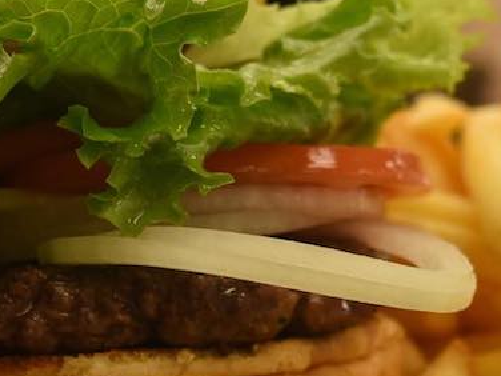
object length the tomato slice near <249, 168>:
7.1 centimetres.
